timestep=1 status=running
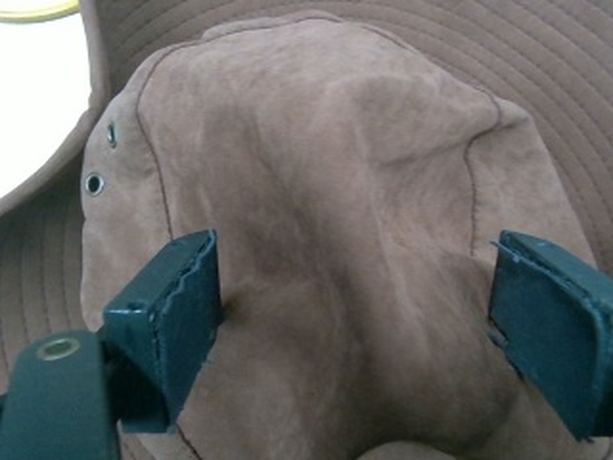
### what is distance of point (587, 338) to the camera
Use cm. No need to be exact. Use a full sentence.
The camera's distance to point (587, 338) comes out to 7cm.

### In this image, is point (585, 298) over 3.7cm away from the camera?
Yes.

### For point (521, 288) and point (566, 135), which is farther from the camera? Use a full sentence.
Of point (521, 288) and point (566, 135), the more remote from the camera is point (566, 135).

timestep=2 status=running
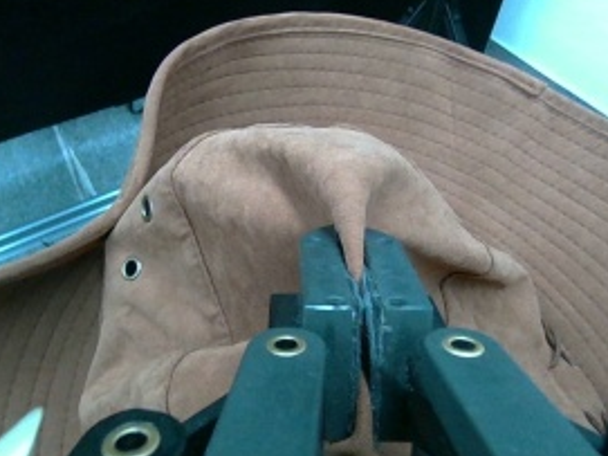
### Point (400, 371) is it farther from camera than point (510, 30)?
No.

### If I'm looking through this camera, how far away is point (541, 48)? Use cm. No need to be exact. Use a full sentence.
Along the camera's viewing axis, point (541, 48) is 151cm out.

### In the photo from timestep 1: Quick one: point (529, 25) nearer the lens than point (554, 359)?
No.

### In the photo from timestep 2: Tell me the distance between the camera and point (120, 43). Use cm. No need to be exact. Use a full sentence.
The camera sees point (120, 43) at a depth of 120cm.

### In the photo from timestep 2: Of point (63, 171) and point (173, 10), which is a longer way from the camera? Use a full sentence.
Of point (63, 171) and point (173, 10), the one with the larger depth is point (63, 171).

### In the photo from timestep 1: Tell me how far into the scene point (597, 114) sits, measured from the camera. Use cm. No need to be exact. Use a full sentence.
The distance from the camera to point (597, 114) is 21cm.

